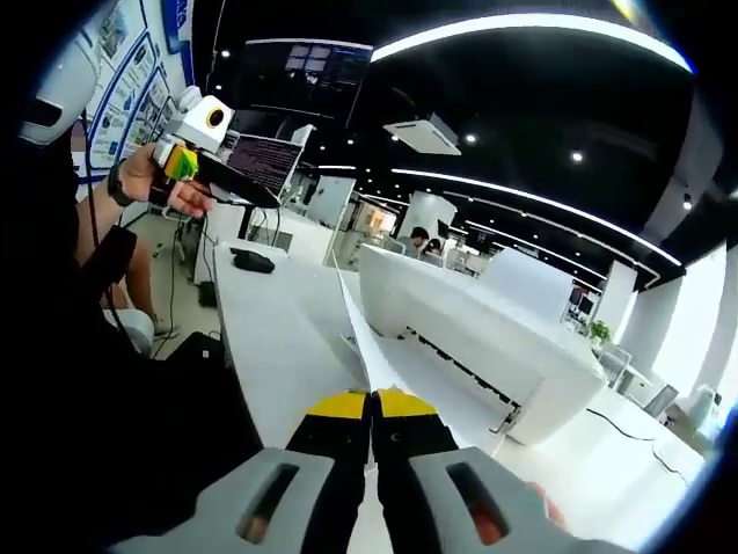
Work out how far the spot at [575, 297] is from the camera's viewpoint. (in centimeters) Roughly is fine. 374 cm
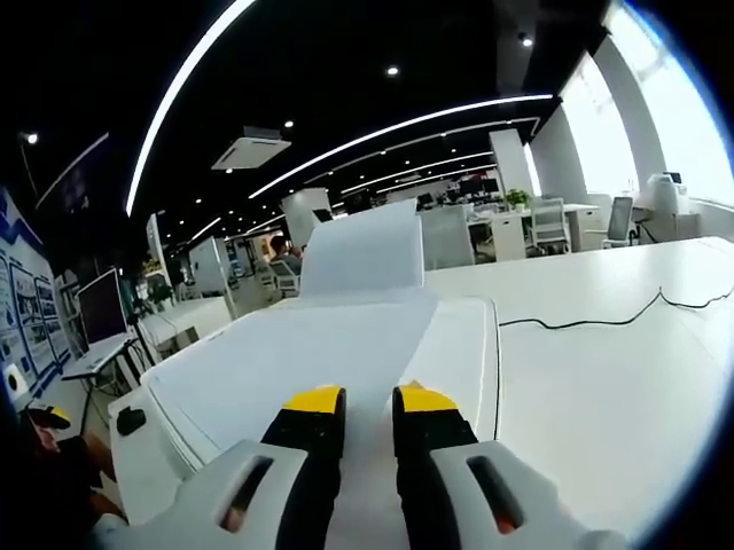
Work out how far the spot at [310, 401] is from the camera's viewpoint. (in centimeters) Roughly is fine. 9 cm
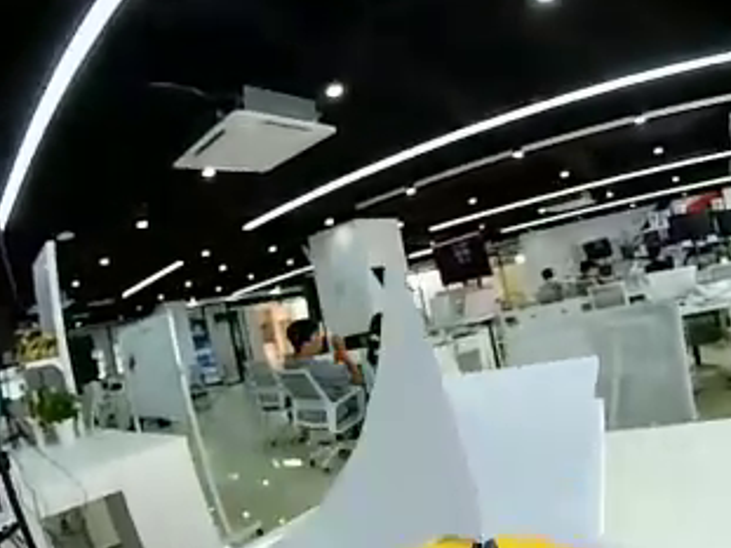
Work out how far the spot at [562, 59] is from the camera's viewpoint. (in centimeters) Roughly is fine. 358 cm
